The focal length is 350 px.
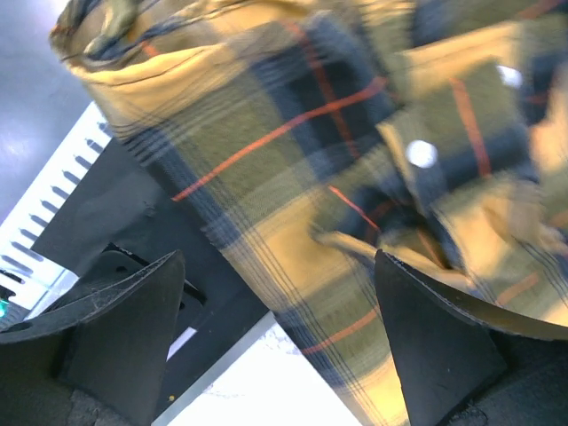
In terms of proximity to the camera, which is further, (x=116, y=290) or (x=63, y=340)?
(x=116, y=290)

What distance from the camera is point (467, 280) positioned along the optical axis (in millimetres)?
202

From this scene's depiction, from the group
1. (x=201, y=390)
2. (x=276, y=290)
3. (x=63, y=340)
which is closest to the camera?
(x=63, y=340)

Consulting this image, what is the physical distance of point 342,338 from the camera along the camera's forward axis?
0.744ft

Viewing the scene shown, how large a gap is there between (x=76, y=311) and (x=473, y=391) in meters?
0.093

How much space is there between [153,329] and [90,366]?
0.036 m

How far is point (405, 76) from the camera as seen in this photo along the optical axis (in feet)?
0.549

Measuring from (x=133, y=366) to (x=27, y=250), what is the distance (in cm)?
14.0

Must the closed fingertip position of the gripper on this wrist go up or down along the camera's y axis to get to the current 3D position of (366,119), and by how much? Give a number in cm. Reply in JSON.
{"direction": "up", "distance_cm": 6.6}

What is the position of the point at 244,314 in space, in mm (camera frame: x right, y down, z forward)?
(-25, 67, 232)

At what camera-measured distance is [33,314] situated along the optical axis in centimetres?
20.9

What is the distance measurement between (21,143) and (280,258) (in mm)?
146

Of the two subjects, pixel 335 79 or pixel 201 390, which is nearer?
pixel 335 79

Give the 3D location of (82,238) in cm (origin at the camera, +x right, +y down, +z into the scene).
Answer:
(-11.1, 1.4, 19.2)

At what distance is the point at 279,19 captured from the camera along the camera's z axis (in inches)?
5.69

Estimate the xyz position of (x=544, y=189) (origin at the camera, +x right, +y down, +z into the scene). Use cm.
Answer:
(16.3, -1.5, 21.3)

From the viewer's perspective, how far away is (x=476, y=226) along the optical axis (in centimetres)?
18.9

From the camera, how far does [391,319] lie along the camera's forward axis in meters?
0.126

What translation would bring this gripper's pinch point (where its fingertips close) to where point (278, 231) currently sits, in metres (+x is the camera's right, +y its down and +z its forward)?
(0.000, -0.011, 0.045)

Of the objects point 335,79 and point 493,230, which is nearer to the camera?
point 335,79

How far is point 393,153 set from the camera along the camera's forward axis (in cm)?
17.1

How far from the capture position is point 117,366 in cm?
8.9

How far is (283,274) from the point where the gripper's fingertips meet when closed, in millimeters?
57

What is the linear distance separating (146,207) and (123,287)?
9.3 centimetres

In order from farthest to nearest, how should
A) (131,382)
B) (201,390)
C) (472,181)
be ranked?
(201,390), (472,181), (131,382)

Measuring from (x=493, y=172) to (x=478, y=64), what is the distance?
54 mm

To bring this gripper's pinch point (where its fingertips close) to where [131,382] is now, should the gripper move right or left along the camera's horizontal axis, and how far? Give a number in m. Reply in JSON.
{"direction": "left", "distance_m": 0.041}
